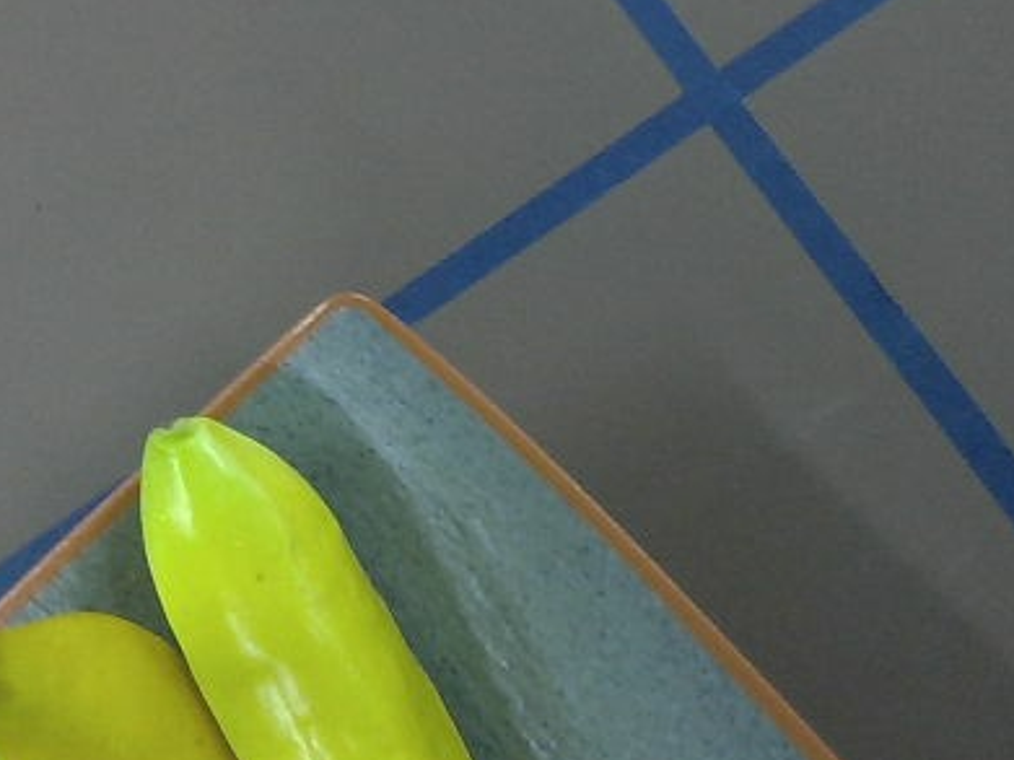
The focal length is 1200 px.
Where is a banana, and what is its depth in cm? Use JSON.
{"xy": [338, 730], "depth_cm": 21.7}
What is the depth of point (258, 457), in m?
0.23
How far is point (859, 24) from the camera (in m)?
0.31
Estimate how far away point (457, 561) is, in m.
0.24
